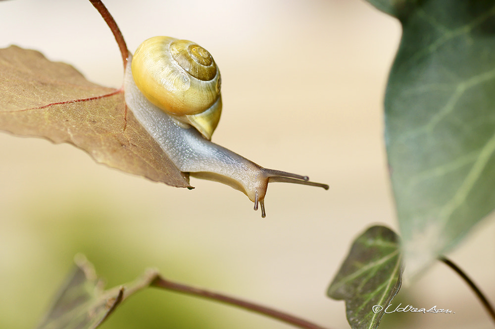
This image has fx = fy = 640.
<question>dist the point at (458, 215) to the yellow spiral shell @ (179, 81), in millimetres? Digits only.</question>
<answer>59</answer>
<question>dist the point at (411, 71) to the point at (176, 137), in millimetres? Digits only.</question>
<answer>56</answer>
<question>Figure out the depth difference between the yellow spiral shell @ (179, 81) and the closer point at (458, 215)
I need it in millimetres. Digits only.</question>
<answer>39</answer>
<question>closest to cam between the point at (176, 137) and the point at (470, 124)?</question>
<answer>point at (470, 124)</answer>
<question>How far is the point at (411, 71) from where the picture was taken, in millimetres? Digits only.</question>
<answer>84</answer>
